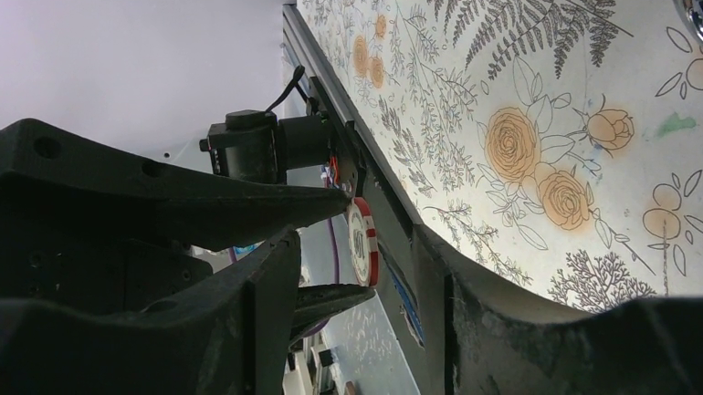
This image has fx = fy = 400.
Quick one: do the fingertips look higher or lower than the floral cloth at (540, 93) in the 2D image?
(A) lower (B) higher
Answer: A
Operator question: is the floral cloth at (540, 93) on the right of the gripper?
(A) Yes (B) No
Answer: A
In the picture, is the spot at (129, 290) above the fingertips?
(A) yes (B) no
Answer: B
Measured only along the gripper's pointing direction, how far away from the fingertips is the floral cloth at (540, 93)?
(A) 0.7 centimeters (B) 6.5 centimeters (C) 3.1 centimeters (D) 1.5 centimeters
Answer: B
